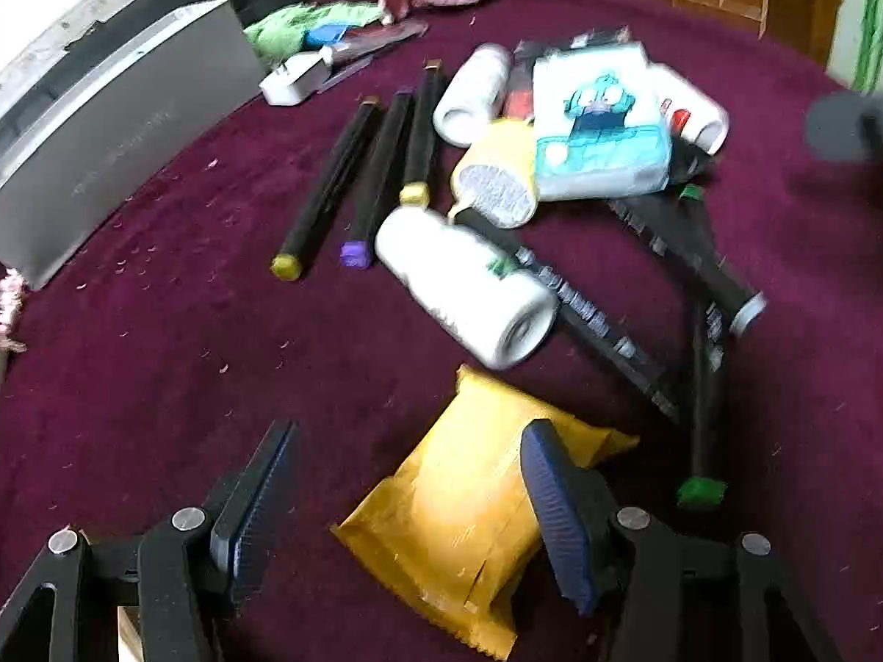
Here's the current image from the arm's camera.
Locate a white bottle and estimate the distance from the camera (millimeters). column 468, row 286, 154 millimetres
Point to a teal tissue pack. column 604, row 136
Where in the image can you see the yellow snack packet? column 471, row 503
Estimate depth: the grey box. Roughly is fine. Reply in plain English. The grey box sits 284 millimetres from the camera.
